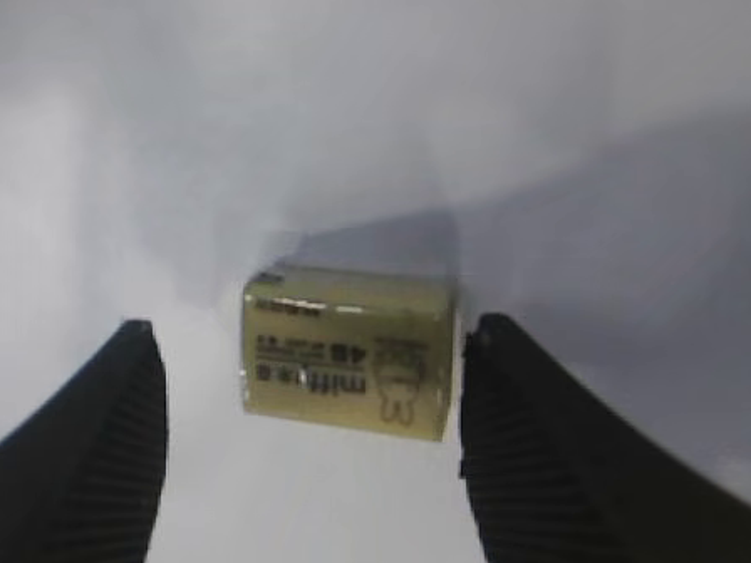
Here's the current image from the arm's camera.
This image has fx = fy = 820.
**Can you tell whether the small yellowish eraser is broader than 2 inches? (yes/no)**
No.

